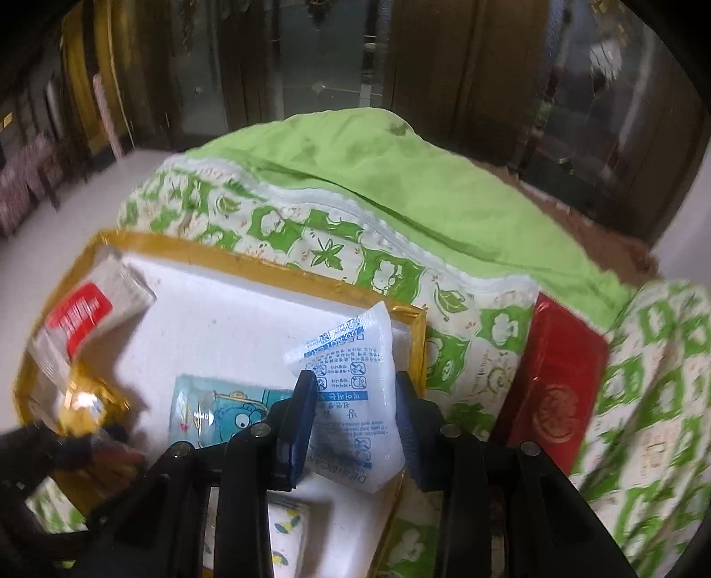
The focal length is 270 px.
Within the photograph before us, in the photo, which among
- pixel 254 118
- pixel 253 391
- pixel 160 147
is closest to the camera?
pixel 253 391

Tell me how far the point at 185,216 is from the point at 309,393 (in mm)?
220

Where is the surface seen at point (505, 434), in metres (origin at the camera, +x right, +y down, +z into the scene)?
(0.090, 0.075, 0.128)

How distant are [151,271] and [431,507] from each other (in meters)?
0.273

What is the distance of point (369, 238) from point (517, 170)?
756 mm

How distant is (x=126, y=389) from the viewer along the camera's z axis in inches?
5.57

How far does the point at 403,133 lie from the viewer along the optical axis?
26.7cm

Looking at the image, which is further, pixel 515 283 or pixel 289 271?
pixel 515 283

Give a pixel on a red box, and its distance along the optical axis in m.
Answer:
(555, 391), 0.133 m

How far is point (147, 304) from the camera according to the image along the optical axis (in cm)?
17.4

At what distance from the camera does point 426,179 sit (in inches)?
8.78

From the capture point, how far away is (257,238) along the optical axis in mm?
198

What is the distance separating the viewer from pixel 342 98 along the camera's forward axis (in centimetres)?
73.6

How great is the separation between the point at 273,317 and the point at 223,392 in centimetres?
6.2

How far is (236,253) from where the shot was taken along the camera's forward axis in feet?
0.523

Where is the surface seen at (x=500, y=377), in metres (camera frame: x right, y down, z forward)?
(0.089, 0.042, 0.142)

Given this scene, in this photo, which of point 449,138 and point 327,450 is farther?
point 449,138

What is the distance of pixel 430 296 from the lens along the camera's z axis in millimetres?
179
